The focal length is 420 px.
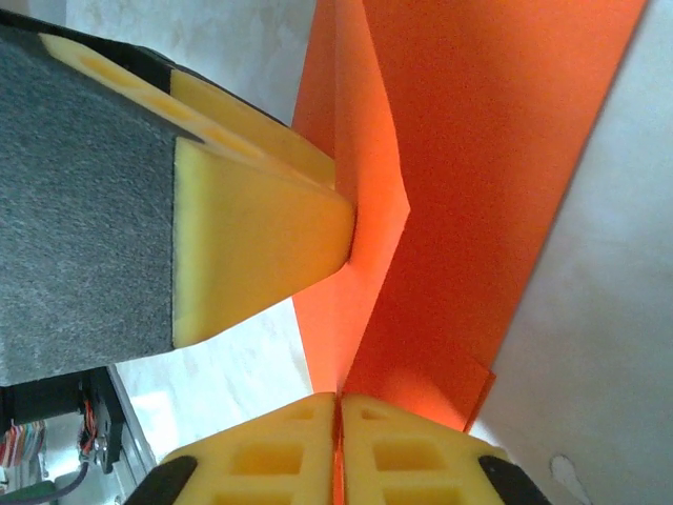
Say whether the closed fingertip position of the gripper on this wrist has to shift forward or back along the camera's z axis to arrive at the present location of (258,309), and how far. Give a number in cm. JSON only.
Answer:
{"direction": "back", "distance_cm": 1.7}

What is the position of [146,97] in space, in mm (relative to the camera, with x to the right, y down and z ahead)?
(-33, -27, 70)

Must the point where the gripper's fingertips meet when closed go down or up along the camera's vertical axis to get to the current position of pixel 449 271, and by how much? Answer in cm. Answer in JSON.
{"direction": "up", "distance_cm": 3.2}

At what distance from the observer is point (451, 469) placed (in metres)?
0.06

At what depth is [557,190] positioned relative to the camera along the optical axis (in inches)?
3.17

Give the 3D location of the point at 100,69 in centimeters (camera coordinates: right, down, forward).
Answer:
(-4.0, -3.1, 6.9)

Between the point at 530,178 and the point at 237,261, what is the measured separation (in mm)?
61

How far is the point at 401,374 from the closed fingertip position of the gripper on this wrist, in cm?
2.3

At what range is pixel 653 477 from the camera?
0.233 ft

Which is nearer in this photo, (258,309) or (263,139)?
(258,309)

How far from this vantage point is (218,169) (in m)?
0.06

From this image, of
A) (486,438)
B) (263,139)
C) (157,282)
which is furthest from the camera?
(263,139)

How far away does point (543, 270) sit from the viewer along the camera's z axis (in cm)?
8.4

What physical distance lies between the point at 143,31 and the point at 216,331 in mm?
272

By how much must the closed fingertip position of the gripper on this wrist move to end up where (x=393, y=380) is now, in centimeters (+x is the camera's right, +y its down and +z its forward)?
(1.5, -0.3, 1.6)

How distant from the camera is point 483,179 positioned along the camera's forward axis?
9.2 cm

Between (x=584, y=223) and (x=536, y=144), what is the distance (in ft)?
0.06

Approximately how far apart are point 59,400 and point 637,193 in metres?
0.45

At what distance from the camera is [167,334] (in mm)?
69

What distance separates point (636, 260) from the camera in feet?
0.23

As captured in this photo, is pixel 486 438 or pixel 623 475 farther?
pixel 486 438

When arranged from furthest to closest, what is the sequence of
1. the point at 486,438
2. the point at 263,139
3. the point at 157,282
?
the point at 263,139
the point at 486,438
the point at 157,282

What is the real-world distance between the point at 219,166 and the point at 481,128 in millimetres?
59

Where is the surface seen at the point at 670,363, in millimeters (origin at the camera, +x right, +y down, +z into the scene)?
(56, 18, 69)

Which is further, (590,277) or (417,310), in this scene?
(417,310)

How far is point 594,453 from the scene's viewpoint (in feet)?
0.26
